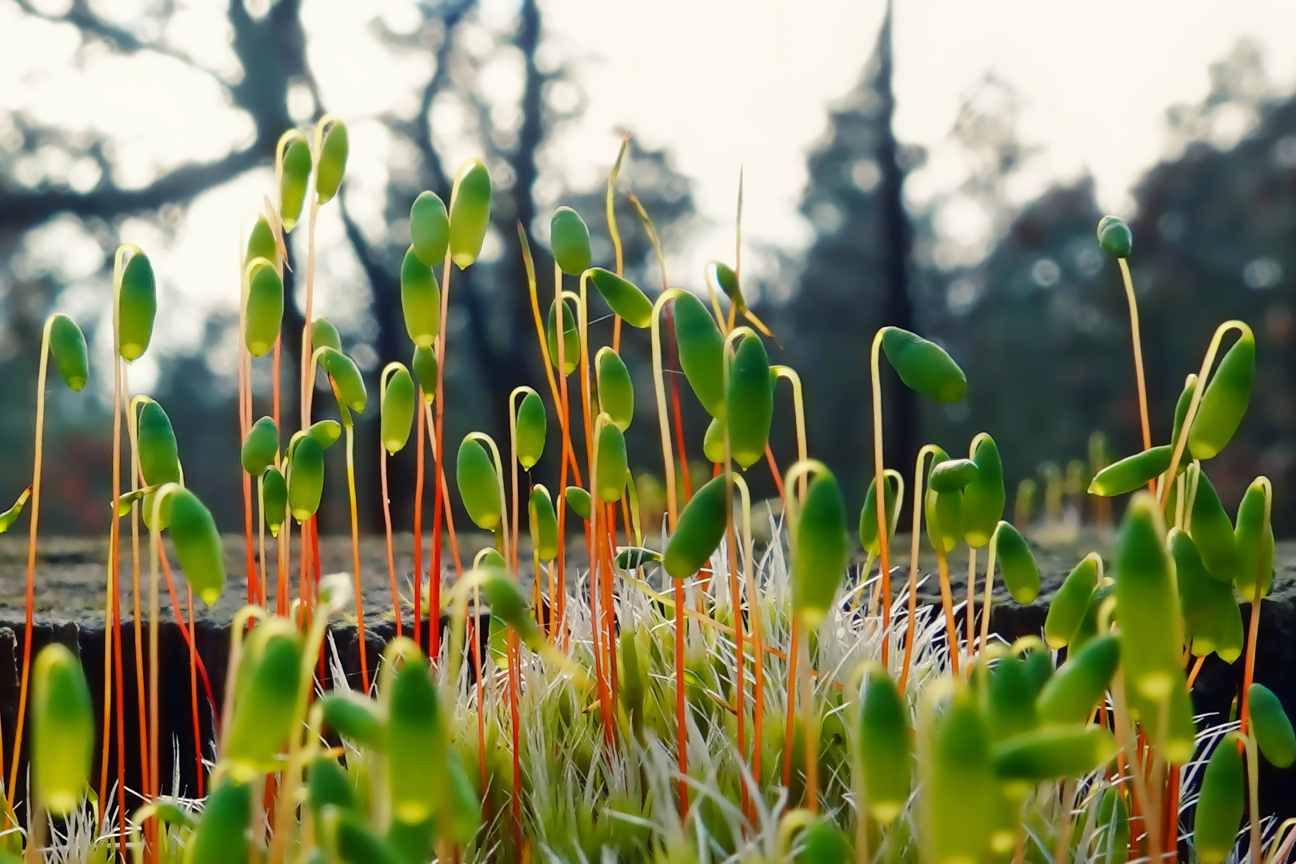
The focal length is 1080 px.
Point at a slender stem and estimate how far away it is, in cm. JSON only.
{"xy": [134, 585], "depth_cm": 2.9}
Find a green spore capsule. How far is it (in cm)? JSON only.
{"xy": [1149, 602], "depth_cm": 1.7}
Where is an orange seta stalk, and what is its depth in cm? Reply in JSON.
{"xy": [419, 533], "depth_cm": 2.9}
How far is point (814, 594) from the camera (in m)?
0.02
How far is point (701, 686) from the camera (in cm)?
3.4
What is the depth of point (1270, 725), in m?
0.02
